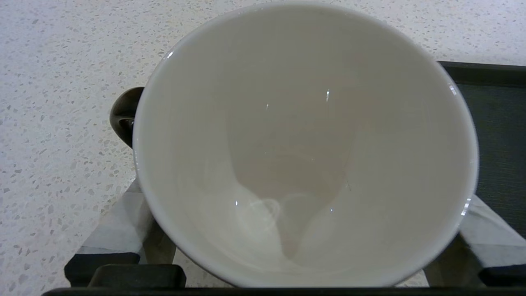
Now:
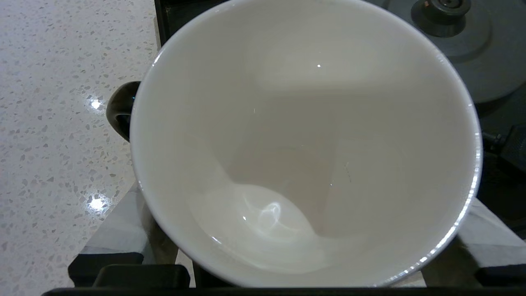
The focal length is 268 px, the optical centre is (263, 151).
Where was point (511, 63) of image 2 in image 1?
out of view
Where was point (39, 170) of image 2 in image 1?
[275, 196]
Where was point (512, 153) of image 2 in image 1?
out of view
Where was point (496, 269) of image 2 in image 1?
on the gripper
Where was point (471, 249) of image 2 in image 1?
on the gripper
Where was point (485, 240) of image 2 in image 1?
on the gripper
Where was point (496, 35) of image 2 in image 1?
out of view
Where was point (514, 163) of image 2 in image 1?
out of view
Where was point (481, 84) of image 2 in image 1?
out of view
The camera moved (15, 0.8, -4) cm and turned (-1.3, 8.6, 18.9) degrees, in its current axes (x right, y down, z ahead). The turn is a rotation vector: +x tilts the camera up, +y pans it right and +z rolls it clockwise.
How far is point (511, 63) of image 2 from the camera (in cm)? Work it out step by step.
Match in image 1: out of view, so can't triangulate
Depth ≈ 18.1 cm
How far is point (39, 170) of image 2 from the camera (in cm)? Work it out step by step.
Match in image 1: (275, 196)
Lens distortion: small
Without the rotation = (275, 196) rotated by (1.3, -8.6, -18.9) degrees = (248, 190)
Shift in x = 248 − 39 = 209 px
Pixels from centre = 248 − 263 = -15 px
Depth = (focal length × move right − pixels from centre × move ahead) / shift = (268 × 15 − (-15) × (-4)) / 209 = (4020 − 60) / 209 = 3960 / 209 = 18.9 cm
